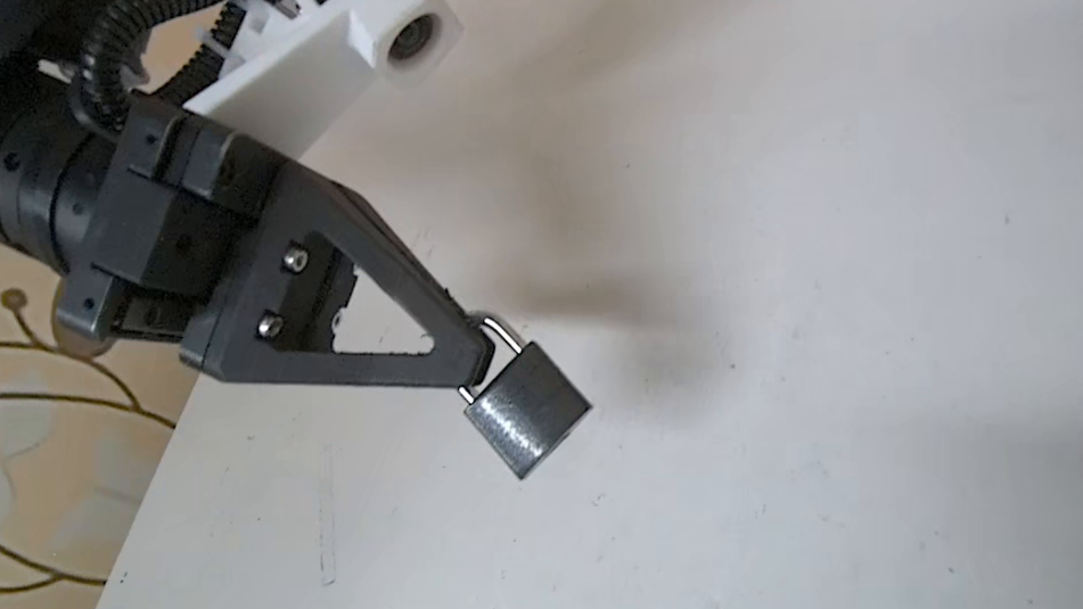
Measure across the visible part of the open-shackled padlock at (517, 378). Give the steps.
Physical size ≈ 3.1 cm
Endpoints: (469, 420), (545, 354)
Apparent size = sqrt((545 - 469)^2 + (420 - 354)^2) = 101 px
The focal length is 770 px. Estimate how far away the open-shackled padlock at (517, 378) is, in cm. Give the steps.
Depth = focal length * physical size / apparent size = 770 * 3.1 / 101 = 23.6 cm
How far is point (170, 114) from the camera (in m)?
0.209
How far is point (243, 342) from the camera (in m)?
0.233
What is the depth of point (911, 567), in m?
0.206
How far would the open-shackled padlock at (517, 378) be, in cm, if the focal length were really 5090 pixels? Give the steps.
Depth = focal length * physical size / apparent size = 5090 * 3.1 / 101 = 156.2 cm
